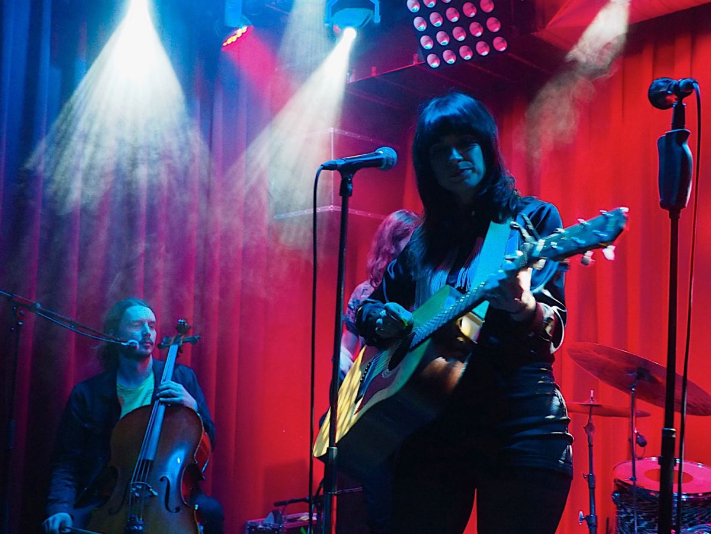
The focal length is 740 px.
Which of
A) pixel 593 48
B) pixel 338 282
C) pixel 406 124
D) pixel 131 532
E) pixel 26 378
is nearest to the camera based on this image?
pixel 338 282

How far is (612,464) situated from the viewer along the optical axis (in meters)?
4.64

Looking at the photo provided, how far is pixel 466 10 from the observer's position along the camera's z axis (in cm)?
471

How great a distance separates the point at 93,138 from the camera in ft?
15.0

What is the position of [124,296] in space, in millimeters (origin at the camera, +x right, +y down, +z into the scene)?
(-1431, 186, 4632)

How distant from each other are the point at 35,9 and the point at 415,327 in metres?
3.64

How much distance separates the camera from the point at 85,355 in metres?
4.45

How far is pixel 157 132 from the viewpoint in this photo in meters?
4.93

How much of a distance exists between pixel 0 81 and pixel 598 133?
3.70 m

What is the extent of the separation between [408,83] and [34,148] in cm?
261

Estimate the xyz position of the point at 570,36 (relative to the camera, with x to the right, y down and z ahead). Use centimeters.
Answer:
(138, -148, 475)

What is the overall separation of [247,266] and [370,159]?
3.27 meters

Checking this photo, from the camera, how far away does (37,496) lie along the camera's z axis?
13.5ft

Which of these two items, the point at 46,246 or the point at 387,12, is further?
the point at 387,12

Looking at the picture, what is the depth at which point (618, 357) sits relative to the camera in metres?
3.54

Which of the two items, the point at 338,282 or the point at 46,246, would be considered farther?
the point at 46,246

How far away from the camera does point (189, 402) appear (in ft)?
11.9

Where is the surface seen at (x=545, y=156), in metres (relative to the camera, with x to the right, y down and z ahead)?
(1.34, -0.77, 5.21)

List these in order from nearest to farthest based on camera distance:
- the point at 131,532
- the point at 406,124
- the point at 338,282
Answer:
the point at 338,282, the point at 131,532, the point at 406,124

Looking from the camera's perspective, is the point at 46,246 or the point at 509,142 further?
the point at 509,142

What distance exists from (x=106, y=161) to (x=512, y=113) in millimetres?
2899

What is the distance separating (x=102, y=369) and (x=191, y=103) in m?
1.93

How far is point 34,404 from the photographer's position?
13.8 feet
